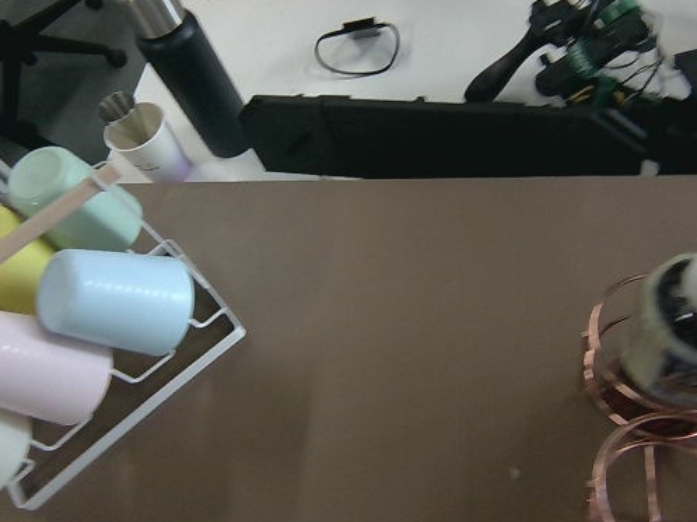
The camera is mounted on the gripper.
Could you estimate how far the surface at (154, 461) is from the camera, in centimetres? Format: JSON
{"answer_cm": 52.6}
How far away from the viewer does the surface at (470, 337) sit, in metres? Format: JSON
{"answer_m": 0.510}
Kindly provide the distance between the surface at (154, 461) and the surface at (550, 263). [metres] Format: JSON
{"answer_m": 0.355}
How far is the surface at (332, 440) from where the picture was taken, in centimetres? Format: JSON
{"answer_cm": 49.8}
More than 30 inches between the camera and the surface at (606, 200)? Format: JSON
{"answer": false}
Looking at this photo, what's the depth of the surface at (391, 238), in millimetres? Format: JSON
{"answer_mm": 575}
